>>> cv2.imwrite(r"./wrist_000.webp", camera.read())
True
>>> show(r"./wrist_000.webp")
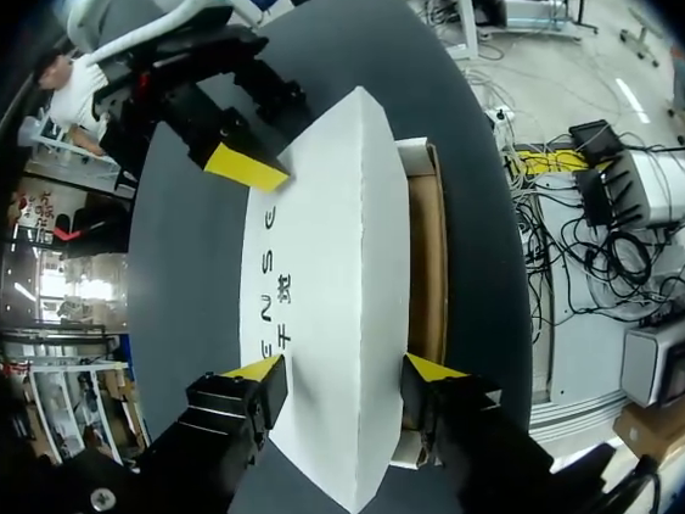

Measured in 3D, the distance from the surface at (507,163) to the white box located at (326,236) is 97 centimetres.
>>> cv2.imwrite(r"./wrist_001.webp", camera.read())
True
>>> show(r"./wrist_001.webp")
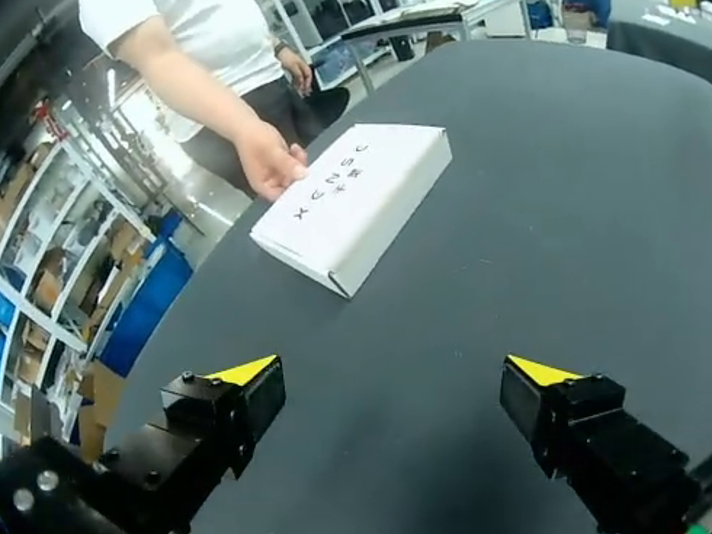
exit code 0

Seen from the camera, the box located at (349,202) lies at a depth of 30 centimetres.
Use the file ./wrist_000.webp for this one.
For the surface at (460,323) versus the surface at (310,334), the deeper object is the surface at (460,323).
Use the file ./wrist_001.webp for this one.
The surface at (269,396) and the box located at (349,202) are 23 centimetres apart.
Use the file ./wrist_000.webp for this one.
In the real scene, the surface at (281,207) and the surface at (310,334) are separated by 8 centimetres, point to point.
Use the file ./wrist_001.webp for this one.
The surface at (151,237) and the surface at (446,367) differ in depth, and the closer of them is the surface at (446,367).
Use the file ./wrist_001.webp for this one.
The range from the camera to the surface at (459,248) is 26 centimetres.
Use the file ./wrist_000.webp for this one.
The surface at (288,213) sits 14 centimetres from the camera.
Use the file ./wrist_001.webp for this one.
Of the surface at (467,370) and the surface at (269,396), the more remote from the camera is the surface at (467,370).
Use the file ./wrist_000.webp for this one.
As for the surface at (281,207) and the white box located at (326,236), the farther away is the surface at (281,207).
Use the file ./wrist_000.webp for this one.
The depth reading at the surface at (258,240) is 17 centimetres.
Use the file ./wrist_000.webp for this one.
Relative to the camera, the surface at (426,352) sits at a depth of 15 centimetres.
